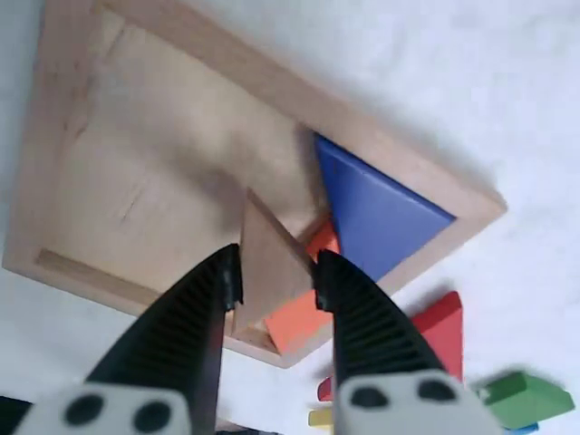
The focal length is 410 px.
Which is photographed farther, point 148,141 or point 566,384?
point 566,384

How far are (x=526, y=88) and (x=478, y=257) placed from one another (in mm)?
60

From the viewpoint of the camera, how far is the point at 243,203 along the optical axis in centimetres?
13.2

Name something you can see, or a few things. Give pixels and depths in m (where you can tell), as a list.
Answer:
- tray (173, 154): 0.123 m
- wood-coloured triangle (269, 256)
- blue triangle (376, 213): 0.120 m
- red triangle (441, 323): 0.153 m

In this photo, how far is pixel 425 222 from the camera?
12.1cm

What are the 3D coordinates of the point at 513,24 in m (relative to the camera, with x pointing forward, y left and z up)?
(0.093, -0.048, 0.044)

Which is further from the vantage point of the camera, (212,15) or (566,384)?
(566,384)

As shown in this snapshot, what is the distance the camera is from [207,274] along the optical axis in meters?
0.11

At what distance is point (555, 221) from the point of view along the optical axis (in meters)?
0.13

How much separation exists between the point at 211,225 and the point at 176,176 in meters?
0.02

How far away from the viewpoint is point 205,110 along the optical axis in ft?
0.36

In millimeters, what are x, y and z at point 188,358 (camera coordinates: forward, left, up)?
(88, 24, -30)

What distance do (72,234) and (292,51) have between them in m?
0.10

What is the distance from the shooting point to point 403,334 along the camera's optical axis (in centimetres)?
9.2

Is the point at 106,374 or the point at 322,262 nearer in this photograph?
the point at 106,374

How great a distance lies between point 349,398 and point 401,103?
0.07 m

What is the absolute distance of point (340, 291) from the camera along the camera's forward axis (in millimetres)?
108

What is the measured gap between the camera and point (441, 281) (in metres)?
0.15
